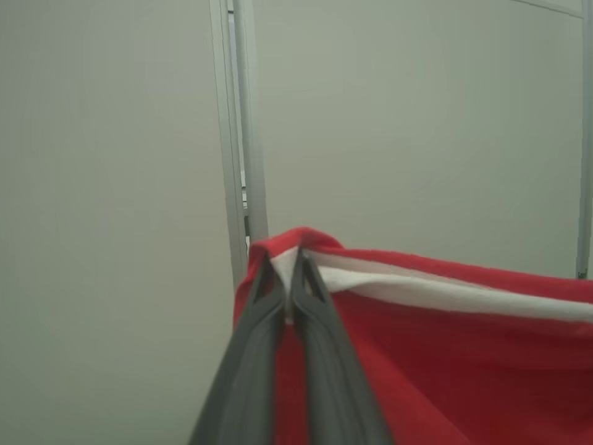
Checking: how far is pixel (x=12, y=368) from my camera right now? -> 0.436 m.
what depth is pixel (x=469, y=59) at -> 0.736 m.
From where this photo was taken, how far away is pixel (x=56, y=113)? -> 0.448 m.
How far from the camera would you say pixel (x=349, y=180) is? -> 0.649 m.
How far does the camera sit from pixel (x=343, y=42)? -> 0.624 m.
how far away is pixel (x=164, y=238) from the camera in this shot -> 0.515 m.
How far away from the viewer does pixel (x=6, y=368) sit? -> 0.433 m.
